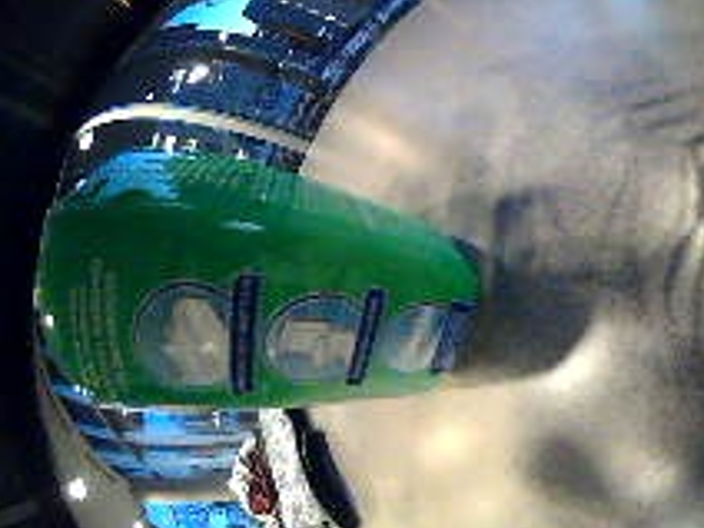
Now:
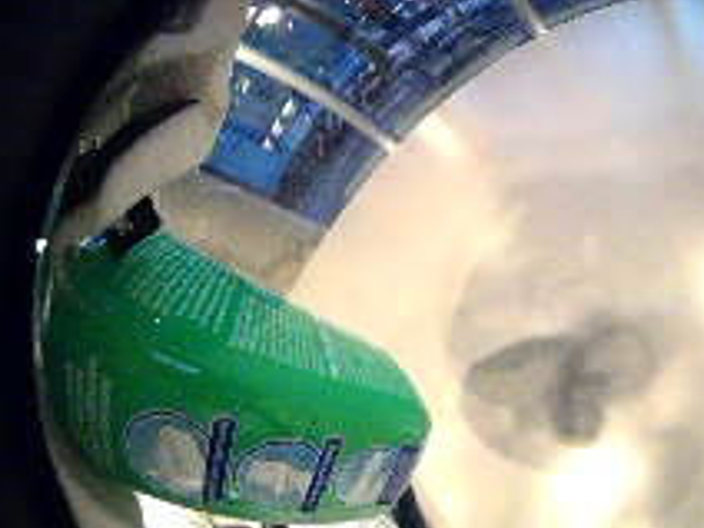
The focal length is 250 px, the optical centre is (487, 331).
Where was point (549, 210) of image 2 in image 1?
[396, 117]
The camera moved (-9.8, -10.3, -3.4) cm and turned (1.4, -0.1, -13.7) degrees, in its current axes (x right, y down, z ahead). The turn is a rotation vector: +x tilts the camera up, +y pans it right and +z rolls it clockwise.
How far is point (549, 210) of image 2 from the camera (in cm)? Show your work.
Match in image 1: (396, 117)
Lens distortion: too large to triangulate
Estimated depth ≈ 22.8 cm
